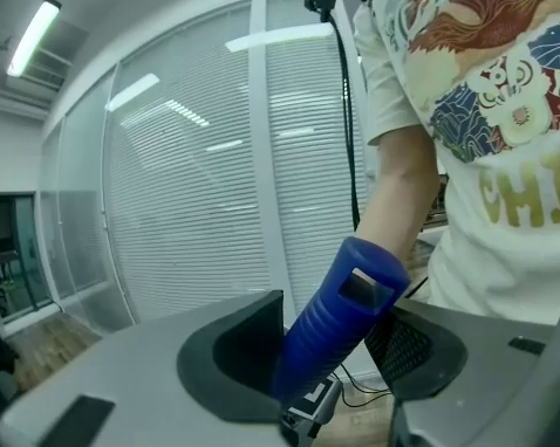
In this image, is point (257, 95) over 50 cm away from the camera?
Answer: yes
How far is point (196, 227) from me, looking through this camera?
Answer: around 91.4 cm
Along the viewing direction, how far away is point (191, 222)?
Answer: around 91.6 cm
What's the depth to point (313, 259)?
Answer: around 80.0 cm
